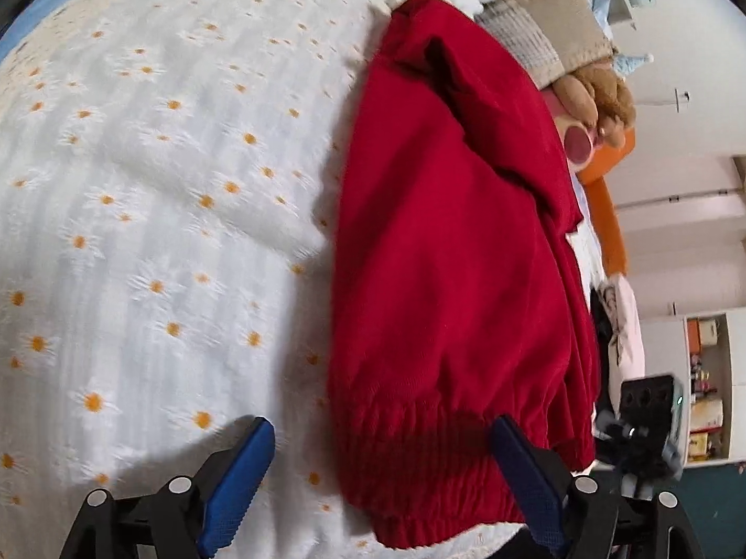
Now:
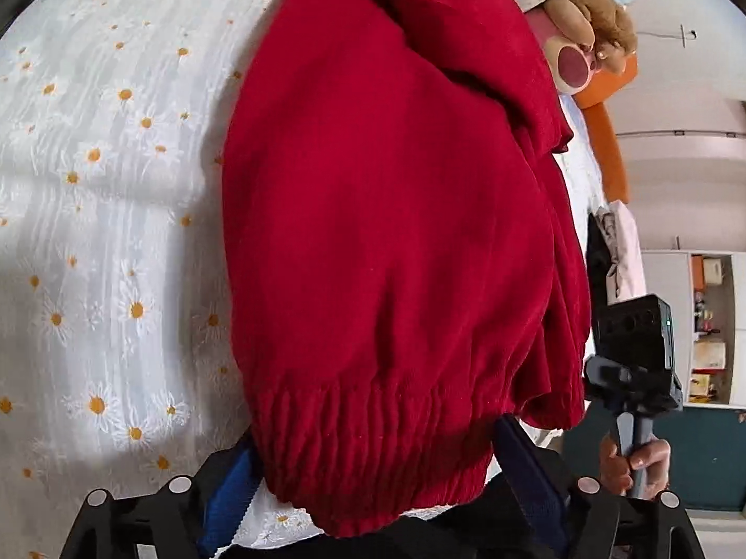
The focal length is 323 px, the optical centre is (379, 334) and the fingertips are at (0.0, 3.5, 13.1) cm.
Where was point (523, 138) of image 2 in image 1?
[547, 222]
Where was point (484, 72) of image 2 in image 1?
[524, 170]
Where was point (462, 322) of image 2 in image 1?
[506, 364]
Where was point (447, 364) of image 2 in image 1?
[494, 398]
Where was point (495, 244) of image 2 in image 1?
[530, 304]
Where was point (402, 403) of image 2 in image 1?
[461, 425]
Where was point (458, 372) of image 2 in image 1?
[504, 404]
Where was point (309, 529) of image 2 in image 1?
[378, 557]
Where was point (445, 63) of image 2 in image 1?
[497, 163]
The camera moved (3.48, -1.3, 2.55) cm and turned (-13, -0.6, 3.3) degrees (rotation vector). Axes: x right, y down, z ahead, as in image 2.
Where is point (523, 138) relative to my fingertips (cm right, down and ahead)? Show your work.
In image 1: (547, 222)
Lens distortion: large, but it has little effect on this depth
Corrected for the turn = (547, 222) rotated by (13, 0.6, -3.3) degrees = (562, 119)
Parallax in x = 562 - 523 = 39 px
Pixels from centre = 562 - 379 = 183 px
Depth = (focal length * move right - pixels from centre * move ahead) / parallax = (323 * 3.48 - 183 * 2.55) / 39 = (1124.04 - 466.65) / 39 = 657.39 / 39 = 16.9 cm
Right of the camera ≈ 9.6 cm
Down from the camera ≈ -13.1 cm
From the fingertips = (right, down, depth) - fingertips = (9.6, -13.1, 16.9) - (0.0, 3.5, 13.1) = (9.6, -16.6, 3.8) cm
Between the fingers? no
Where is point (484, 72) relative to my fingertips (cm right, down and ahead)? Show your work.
In image 1: (524, 170)
Lens distortion: large, but it has little effect on this depth
Corrected for the turn = (524, 170) rotated by (13, 0.6, -3.3) degrees = (539, 52)
Parallax in x = 539 - 484 = 55 px
Pixels from centre = 539 - 379 = 160 px
Depth = (focal length * move right - pixels from centre * move ahead) / parallax = (323 * 3.48 - 160 * 2.55) / 55 = (1124.04 - 408) / 55 = 716.04 / 55 = 13.0 cm
Right of the camera ≈ 5.9 cm
Down from the camera ≈ -14.9 cm
From the fingertips = (right, down, depth) - fingertips = (5.9, -14.9, 13.0) - (0.0, 3.5, 13.1) = (5.9, -18.4, -0.1) cm
Between the fingers? no
